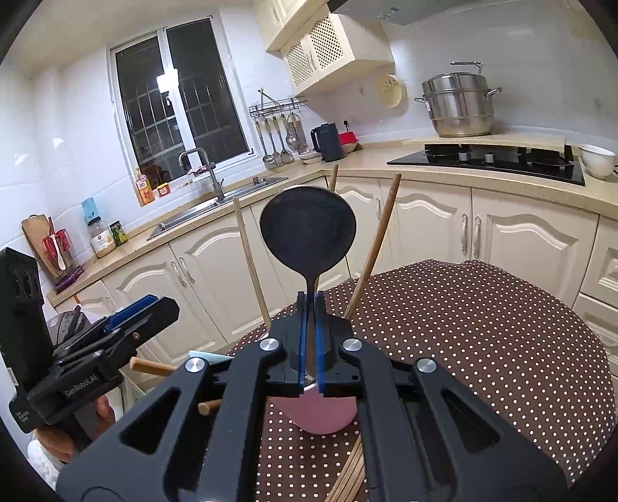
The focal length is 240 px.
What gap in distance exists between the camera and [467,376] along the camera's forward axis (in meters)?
0.187

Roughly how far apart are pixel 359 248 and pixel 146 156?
5.001 ft

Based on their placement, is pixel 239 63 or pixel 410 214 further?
pixel 239 63

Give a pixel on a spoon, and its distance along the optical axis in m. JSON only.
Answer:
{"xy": [308, 227], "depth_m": 0.100}

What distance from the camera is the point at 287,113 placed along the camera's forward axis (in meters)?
1.583

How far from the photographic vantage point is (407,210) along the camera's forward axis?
2.682 ft

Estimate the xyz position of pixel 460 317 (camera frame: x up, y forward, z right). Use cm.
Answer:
(-10.7, 26.4, 20.6)

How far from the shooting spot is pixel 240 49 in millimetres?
1293

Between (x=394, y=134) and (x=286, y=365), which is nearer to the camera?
(x=286, y=365)

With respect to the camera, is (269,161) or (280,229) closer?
(280,229)

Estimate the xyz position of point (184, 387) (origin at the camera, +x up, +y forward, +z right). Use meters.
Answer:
(-0.042, 0.050, -0.035)

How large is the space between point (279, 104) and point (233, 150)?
0.476 meters

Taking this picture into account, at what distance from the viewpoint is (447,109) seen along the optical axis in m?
0.657

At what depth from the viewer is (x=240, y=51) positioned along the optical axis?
4.261 feet

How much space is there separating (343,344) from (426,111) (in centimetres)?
139.0

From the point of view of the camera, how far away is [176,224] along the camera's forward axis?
3.562 feet

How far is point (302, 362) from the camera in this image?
0.071m

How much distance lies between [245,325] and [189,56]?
6.240 feet
